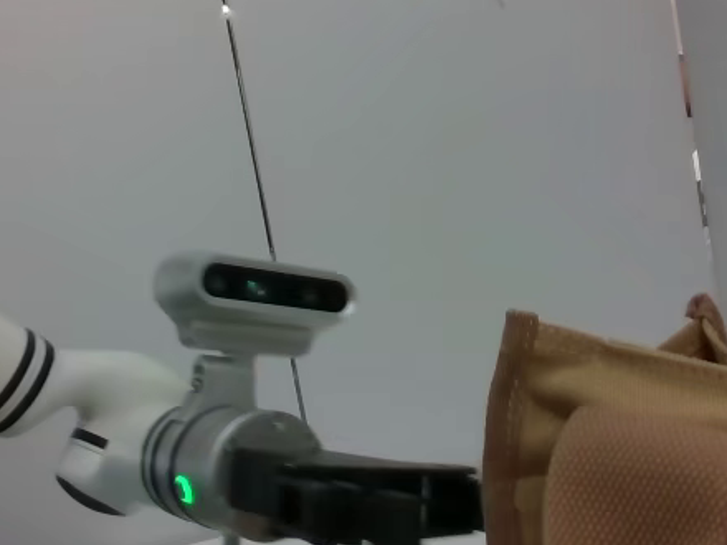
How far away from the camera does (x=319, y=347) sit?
87.4 centimetres

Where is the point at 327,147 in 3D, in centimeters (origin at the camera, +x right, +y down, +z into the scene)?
(-3.0, -10.7, 85.6)

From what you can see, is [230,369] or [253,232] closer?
[230,369]

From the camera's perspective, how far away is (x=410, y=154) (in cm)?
87.0

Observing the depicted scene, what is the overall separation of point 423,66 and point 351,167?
0.11m

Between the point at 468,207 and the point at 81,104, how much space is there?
1.111 ft

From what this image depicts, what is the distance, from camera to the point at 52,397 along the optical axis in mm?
562

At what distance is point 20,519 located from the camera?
2.747 feet

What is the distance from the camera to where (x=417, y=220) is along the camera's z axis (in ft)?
2.88

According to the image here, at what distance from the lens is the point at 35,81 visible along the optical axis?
0.81 meters

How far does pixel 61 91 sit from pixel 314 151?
0.693ft

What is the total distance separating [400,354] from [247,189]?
0.20 meters

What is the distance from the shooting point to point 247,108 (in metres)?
0.84

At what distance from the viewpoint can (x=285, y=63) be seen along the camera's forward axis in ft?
2.76

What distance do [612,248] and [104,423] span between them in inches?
20.57

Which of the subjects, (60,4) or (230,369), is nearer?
(230,369)

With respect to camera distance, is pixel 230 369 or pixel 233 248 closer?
pixel 230 369

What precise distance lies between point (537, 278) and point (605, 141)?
136 millimetres

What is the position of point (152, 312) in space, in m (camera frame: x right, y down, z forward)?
(-0.178, 0.034, 0.842)

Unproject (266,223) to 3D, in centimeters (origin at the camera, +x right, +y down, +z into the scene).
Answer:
(-8.3, -4.2, 85.4)

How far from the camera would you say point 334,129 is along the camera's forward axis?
0.85 m
